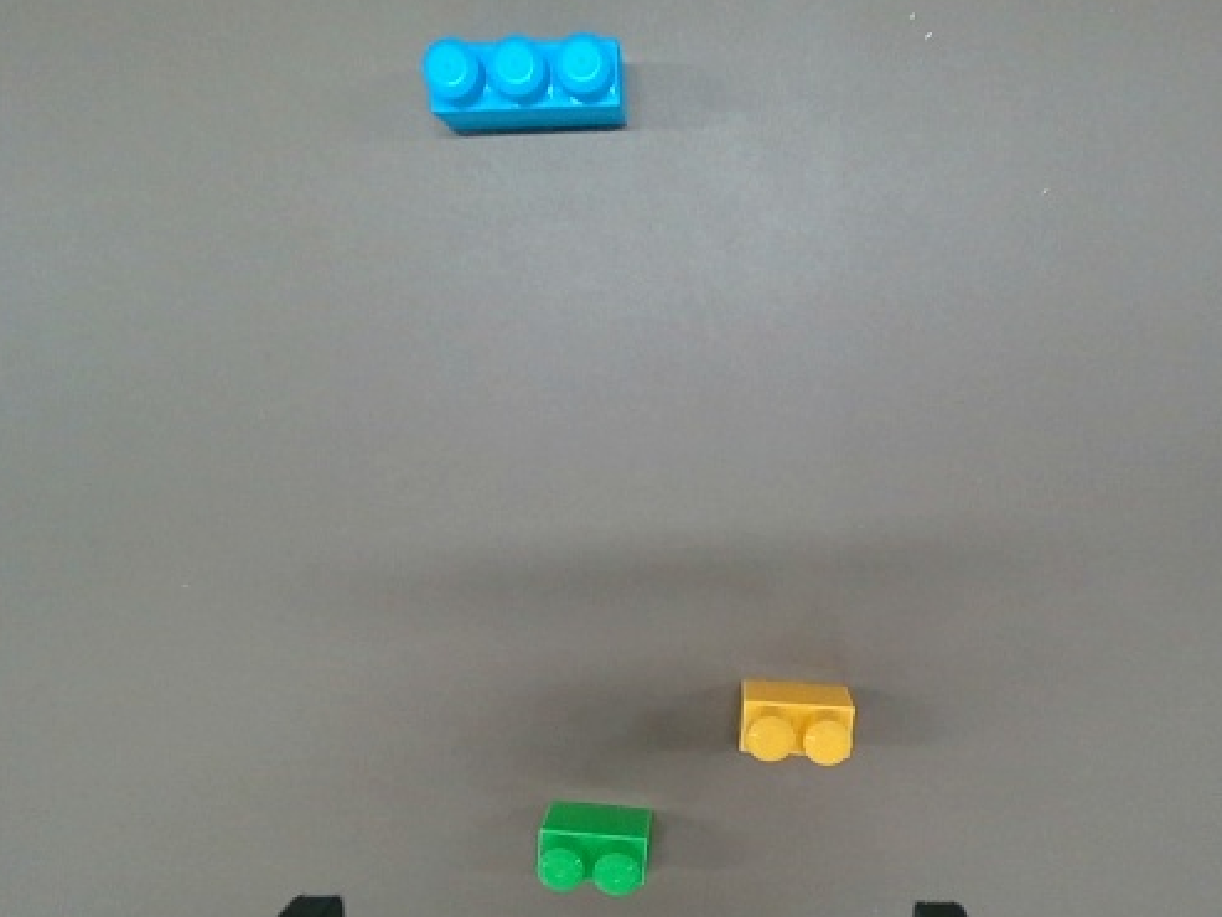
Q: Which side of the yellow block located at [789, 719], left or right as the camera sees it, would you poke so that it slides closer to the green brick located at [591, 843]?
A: Right.
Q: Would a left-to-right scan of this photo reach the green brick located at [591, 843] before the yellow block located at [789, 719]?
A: Yes.
